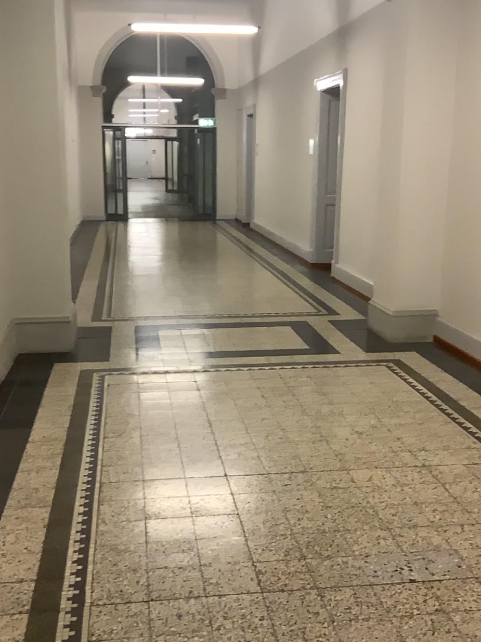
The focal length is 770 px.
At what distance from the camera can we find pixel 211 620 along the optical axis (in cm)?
258

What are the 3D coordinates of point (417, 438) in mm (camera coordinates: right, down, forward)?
(962, 643, 4210)

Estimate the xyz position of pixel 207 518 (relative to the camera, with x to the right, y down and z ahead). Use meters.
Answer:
(-0.14, 0.84, 3.29)

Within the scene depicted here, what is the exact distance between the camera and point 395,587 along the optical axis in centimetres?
279

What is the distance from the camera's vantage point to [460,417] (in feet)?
14.9

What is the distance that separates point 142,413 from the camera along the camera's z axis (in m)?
4.51

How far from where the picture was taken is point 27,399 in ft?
15.4

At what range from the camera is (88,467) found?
12.4 feet

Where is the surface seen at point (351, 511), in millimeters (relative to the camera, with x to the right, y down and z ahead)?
(486, 830, 3377)

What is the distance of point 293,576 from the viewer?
2852 mm

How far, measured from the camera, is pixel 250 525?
3.23 metres

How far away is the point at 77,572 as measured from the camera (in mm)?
2860
